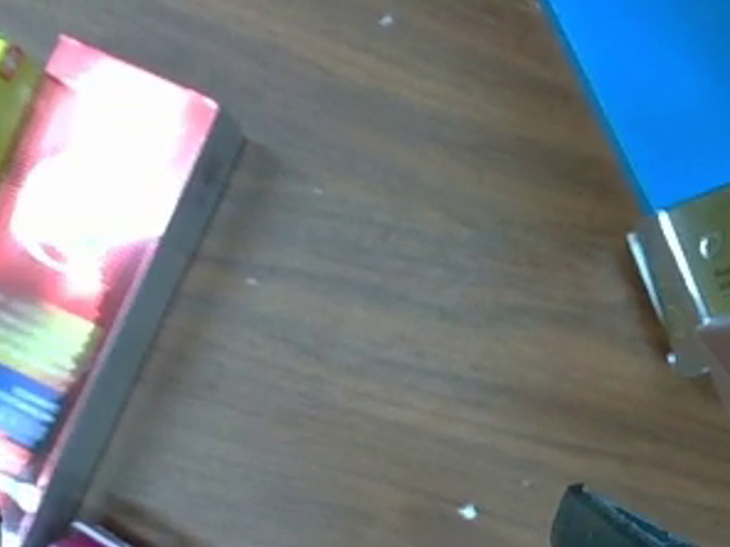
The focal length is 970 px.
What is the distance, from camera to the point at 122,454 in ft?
1.057

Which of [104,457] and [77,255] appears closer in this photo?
[77,255]

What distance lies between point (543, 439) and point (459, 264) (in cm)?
6.3

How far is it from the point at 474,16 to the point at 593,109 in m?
0.050

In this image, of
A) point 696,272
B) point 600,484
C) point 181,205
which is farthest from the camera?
point 600,484

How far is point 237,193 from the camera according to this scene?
1.088 ft

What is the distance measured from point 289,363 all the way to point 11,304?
0.092 m

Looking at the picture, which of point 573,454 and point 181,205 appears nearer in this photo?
point 181,205

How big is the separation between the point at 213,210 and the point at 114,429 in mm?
82

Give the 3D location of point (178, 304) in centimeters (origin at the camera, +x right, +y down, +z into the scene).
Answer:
(-6.4, 1.1, 32.8)

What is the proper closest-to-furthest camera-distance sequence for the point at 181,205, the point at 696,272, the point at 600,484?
the point at 696,272 < the point at 181,205 < the point at 600,484

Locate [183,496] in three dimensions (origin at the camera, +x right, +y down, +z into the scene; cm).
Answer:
(-6.2, 7.6, 32.0)

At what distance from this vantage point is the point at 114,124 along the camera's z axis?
29.4 cm

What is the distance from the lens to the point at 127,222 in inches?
11.40

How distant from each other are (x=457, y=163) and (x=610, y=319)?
0.071m

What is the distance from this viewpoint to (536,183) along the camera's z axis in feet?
1.077

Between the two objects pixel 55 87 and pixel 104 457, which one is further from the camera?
pixel 104 457

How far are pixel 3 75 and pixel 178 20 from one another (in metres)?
0.082

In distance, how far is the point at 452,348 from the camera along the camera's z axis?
32.3 cm

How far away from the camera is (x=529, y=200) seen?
0.328m

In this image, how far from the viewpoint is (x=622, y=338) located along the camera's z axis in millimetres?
321

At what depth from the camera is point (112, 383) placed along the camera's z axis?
30.1 cm

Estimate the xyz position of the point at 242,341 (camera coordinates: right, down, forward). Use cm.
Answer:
(-4.1, 2.3, 32.5)
